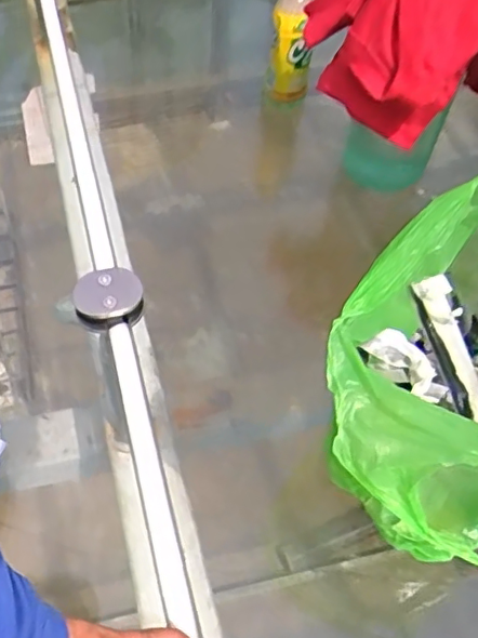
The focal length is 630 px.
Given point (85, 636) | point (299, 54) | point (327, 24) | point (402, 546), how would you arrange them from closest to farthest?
point (85, 636), point (402, 546), point (327, 24), point (299, 54)

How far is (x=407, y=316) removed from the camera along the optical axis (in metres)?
0.518

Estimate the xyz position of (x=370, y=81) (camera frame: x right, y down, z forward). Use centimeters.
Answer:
(11.8, -21.8, 59.9)

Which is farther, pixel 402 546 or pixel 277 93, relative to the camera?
pixel 277 93

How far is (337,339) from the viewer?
417 mm

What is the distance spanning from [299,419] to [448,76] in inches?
28.36

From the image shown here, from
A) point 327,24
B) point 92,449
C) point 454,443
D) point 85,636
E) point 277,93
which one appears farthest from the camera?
point 92,449

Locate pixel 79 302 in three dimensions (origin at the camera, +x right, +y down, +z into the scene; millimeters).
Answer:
(-166, -17, 637)

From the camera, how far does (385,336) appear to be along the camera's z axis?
1.481ft

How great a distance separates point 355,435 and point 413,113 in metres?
0.343

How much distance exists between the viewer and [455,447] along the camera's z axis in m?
0.353

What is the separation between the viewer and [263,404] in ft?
3.814

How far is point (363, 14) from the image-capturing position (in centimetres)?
58.0

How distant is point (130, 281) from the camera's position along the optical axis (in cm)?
65.3

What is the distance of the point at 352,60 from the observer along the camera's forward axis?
0.591 m

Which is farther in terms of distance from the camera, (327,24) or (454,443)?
(327,24)

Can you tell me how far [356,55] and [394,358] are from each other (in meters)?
0.295

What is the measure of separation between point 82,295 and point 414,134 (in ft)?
1.192

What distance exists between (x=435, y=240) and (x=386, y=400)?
13.7 centimetres

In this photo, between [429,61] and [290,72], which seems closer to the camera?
[429,61]

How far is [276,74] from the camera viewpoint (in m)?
0.836

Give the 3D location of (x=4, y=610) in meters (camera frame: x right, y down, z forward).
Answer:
(-0.138, 0.172, 0.356)

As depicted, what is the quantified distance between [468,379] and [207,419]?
2.181 ft
